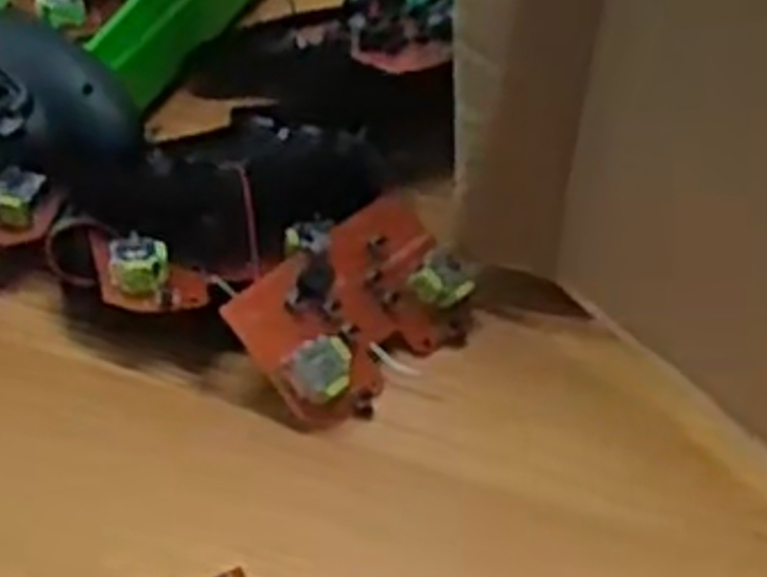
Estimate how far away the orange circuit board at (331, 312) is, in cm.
48.5
